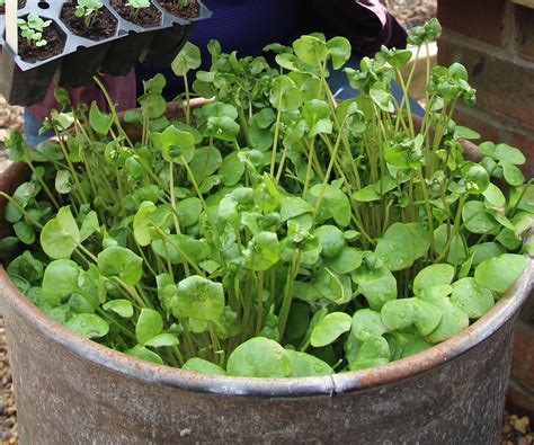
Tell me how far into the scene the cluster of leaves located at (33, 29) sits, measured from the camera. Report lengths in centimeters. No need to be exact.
102 centimeters
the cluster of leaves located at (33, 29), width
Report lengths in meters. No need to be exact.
0.03 meters
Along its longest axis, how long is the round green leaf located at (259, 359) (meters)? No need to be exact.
0.04 meters
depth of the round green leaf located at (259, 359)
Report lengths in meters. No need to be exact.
0.92 meters
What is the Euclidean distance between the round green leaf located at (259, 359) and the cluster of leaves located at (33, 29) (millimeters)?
321 millimeters
